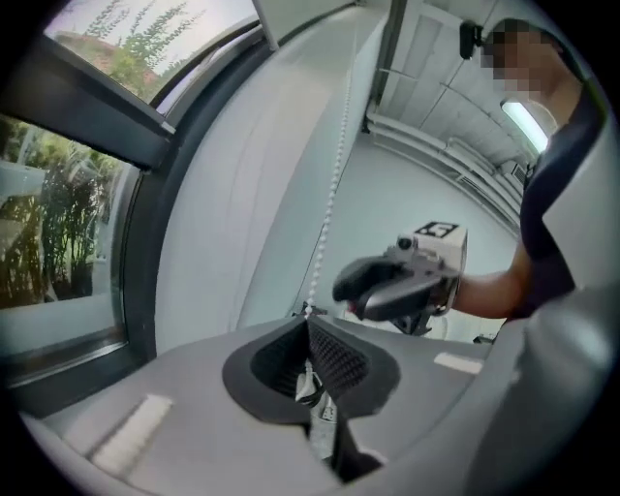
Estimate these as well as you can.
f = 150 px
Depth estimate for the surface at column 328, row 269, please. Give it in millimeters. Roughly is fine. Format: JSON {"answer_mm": 1684}
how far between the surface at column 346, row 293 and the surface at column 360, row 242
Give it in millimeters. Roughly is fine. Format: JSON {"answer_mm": 1641}
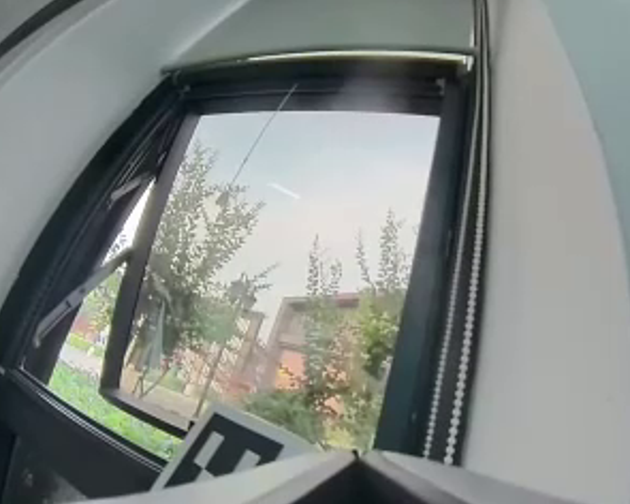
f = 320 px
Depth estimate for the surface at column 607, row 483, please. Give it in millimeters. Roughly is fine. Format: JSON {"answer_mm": 54}
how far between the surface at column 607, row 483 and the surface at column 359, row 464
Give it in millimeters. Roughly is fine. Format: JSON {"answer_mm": 78}
